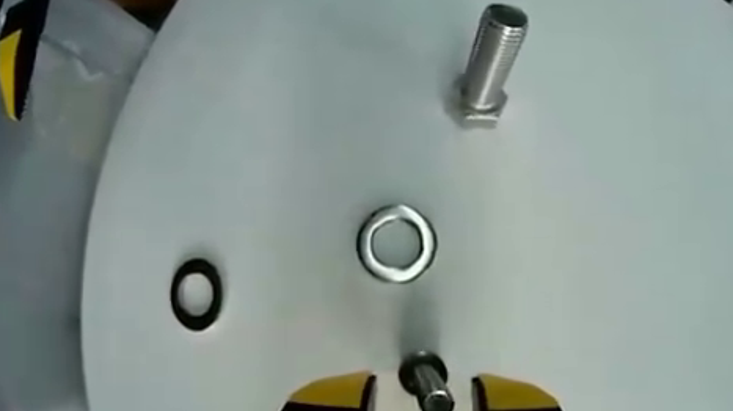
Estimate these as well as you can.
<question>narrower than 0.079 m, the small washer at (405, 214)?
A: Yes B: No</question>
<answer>A</answer>
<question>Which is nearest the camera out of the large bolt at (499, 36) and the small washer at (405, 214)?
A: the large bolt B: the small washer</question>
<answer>A</answer>
